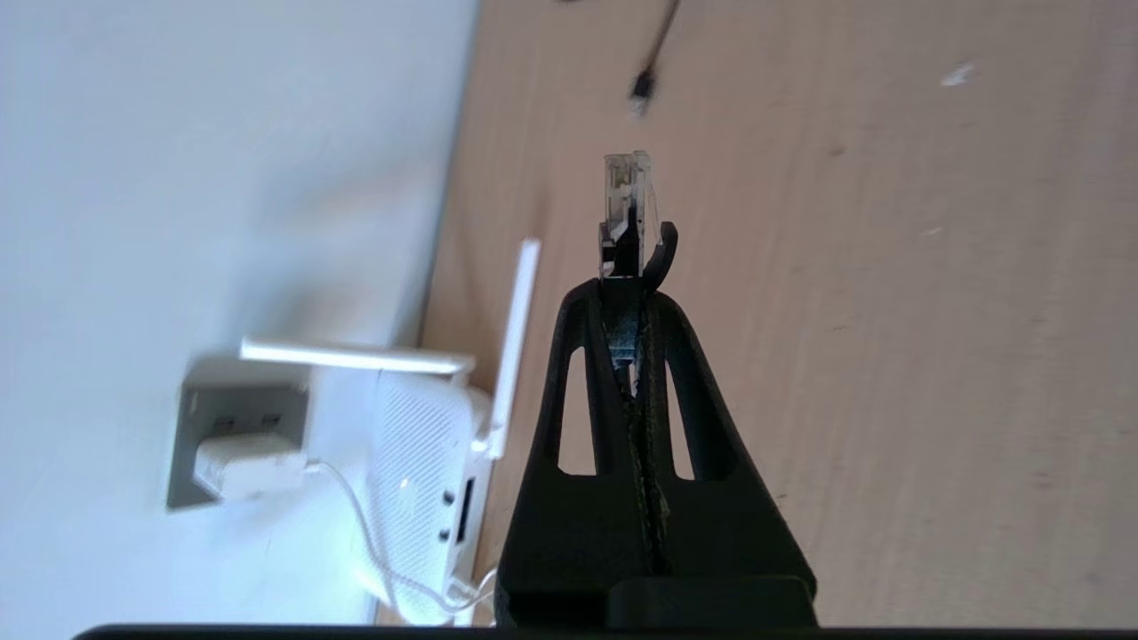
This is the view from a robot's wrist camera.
If you stood facing the lens, would the white adapter at [246, 465] be on your right compared to the white router at [436, 445]?
[A] no [B] yes
Answer: [B]
If I nudge the white adapter at [246, 465] away from the white router at [436, 445], which way does it travel in the photo, left or right?
[A] right [B] left
Answer: [B]
